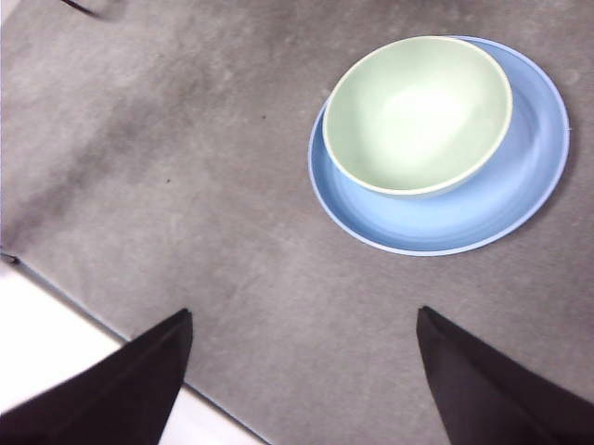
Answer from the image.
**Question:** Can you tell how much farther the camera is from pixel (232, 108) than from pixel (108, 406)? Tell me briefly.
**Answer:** Approximately 37.4cm.

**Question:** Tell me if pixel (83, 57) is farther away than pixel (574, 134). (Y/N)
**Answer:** Y

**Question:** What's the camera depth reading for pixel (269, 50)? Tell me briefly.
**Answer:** Pixel (269, 50) sits about 46.6cm away.

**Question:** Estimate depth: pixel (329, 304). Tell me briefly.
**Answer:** The depth is 34.5cm.

